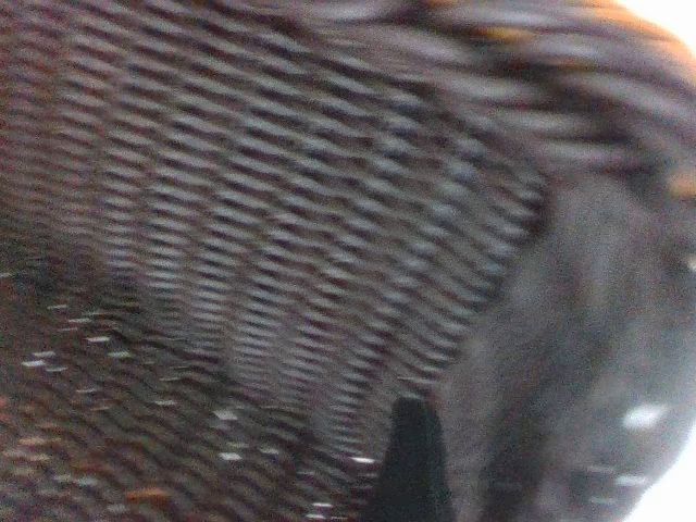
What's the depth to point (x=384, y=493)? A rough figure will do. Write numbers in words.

nine centimetres

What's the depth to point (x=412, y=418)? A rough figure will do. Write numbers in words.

eleven centimetres

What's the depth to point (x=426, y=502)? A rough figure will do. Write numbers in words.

nine centimetres

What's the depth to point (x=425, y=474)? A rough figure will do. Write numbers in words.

ten centimetres

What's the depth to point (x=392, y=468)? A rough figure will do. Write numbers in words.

ten centimetres

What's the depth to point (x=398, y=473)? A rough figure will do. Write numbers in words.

ten centimetres

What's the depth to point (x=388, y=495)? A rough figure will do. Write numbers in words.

nine centimetres

